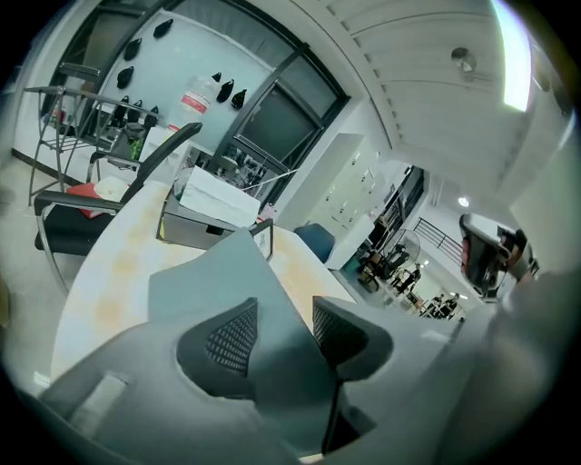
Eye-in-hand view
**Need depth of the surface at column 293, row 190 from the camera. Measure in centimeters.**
Depth: 172.3 centimeters.

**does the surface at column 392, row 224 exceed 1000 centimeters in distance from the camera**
No

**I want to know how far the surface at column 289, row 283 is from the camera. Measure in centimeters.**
Its depth is about 34.7 centimeters.

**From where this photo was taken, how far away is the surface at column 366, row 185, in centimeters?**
154.2 centimeters or so.

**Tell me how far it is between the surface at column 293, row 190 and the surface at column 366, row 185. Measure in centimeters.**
93.2 centimeters

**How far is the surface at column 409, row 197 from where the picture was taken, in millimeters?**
4436 millimeters from the camera.

